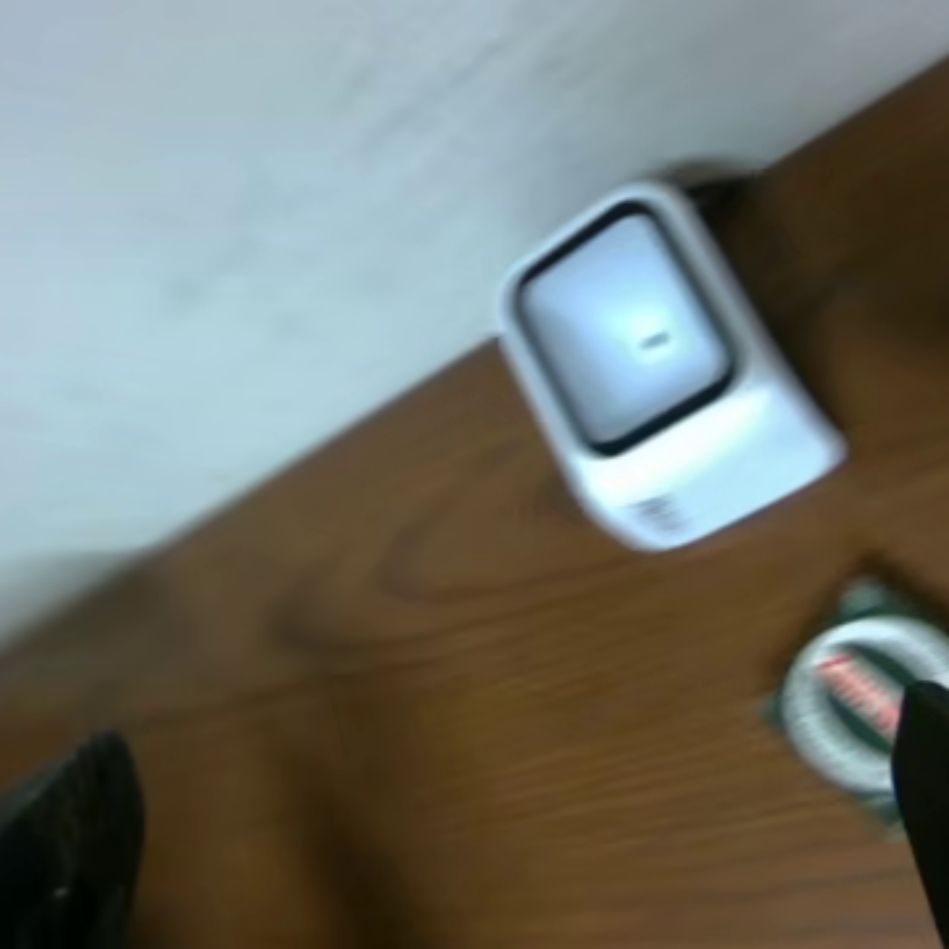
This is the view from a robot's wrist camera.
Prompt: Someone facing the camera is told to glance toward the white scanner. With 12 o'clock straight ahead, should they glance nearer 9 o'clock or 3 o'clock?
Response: 9 o'clock

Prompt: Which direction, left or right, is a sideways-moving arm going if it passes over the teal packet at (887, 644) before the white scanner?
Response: left

